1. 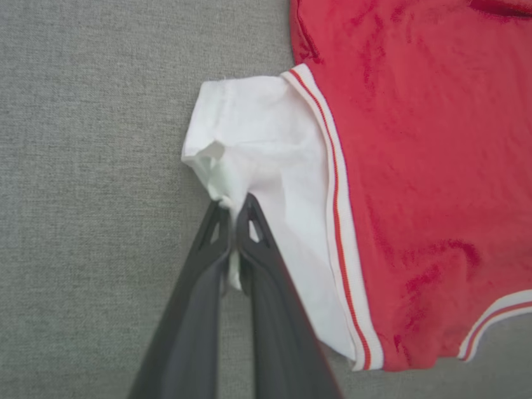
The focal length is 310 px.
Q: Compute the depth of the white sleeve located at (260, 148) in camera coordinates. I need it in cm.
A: Roughly 16.3 centimeters.
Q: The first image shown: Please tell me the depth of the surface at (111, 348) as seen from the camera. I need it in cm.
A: Roughly 13.5 centimeters.
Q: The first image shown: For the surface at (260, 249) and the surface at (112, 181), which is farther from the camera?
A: The surface at (112, 181).
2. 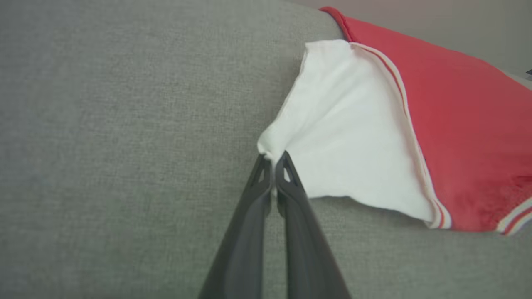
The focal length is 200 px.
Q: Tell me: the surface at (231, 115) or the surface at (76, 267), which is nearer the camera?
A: The surface at (76, 267).
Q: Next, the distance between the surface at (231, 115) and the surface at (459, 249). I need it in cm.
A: Roughly 19.4 centimeters.
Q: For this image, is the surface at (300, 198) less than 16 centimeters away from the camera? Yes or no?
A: Yes.
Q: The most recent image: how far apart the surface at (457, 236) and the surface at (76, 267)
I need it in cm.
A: Roughly 24.3 centimeters.
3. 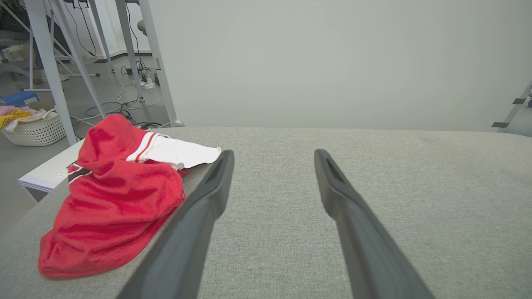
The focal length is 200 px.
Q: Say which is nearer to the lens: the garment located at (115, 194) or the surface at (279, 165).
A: The garment located at (115, 194).
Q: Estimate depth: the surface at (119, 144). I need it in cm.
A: Roughly 25.4 centimeters.
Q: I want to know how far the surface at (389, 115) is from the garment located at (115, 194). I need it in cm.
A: Roughly 75.9 centimeters.
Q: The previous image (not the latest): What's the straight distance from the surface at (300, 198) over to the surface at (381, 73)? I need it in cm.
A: Roughly 16.3 centimeters.
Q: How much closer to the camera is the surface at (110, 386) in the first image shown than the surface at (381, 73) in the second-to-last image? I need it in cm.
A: 4.6 centimeters.
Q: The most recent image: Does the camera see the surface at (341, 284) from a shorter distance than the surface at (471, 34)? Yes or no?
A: Yes.
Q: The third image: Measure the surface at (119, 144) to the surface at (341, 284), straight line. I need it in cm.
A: Roughly 30.0 centimeters.
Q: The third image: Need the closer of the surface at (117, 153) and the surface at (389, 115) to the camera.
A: The surface at (117, 153).
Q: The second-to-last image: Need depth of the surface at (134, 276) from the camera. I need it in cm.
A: Roughly 9.7 centimeters.
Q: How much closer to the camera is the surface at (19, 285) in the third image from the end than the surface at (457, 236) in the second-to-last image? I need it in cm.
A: 2.4 centimeters.
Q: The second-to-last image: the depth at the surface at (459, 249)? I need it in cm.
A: Roughly 14.1 centimeters.
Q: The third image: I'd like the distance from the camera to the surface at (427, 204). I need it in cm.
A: Roughly 27.2 centimeters.
